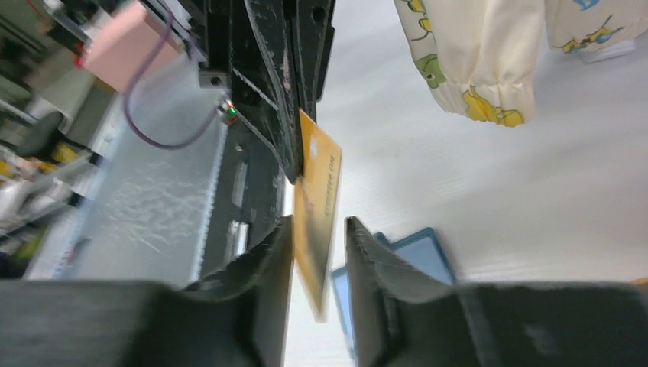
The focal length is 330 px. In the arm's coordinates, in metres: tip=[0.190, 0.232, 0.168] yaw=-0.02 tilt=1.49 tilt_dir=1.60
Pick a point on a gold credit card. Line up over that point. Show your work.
Gold credit card: pixel (315, 185)
Going straight down, the gripper lands at: (318, 221)
Gap right in the image ≈ 0.005 m
Gap up in the image ≈ 0.011 m
Image right, in the arm's axes = (cos(yaw), sin(yaw)) = (cos(-0.02), sin(-0.02)) = (1.000, -0.020)
Image up, in the arm's axes = (-sin(yaw), cos(yaw)) = (0.020, 1.000)
Move = gap right * image right + gap up * image up = 0.005 * (1.000, -0.020) + 0.011 * (0.020, 1.000) = (0.005, 0.011) m
Target = tip + move = (0.190, 0.232) + (0.005, 0.011) = (0.195, 0.243) m
Length of the move = sqrt(0.005^2 + 0.011^2) = 0.012 m
Already lined up (within 0.02 m)? 0.012 < 0.02, so yes
